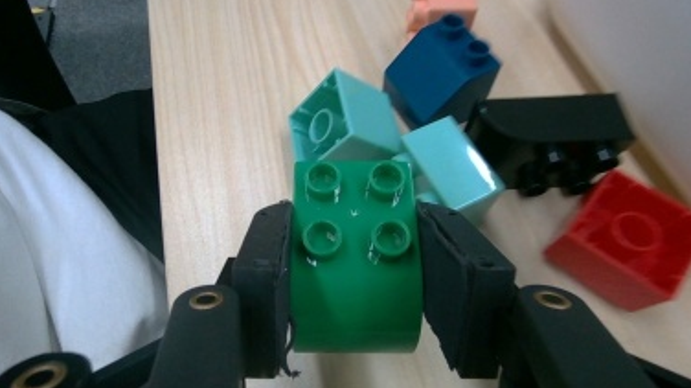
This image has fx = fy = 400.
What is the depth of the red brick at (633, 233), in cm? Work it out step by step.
Actual size ≈ 3.7 cm
Endpoints: (597, 292), (660, 191)
Size in the image = √((660 − 597)² + (292 − 191)²) = 119 px
Depth = focal length × actual size / size in the image = 400 × 3.7 / 119 = 12.4 cm
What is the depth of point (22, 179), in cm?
20.7
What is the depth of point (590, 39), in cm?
15.9
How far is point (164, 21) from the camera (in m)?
0.213
